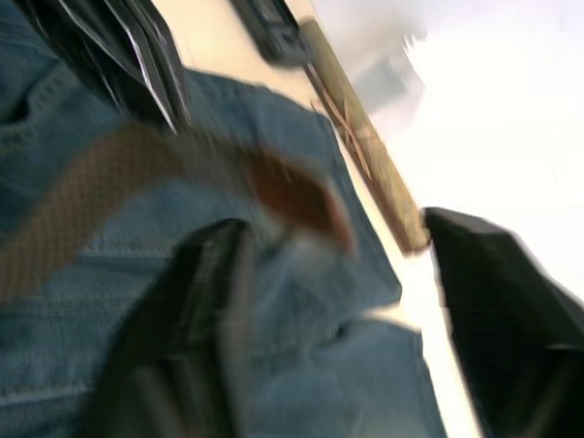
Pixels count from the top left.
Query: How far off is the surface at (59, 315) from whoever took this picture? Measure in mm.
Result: The surface at (59, 315) sits about 210 mm away.
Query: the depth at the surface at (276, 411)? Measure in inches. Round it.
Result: Its depth is about 12 in.
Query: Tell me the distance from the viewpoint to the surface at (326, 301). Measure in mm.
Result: It's about 415 mm away.
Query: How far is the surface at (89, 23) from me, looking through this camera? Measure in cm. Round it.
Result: Looks like 10 cm.
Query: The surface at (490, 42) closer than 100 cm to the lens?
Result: Yes
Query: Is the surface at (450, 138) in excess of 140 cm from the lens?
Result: No
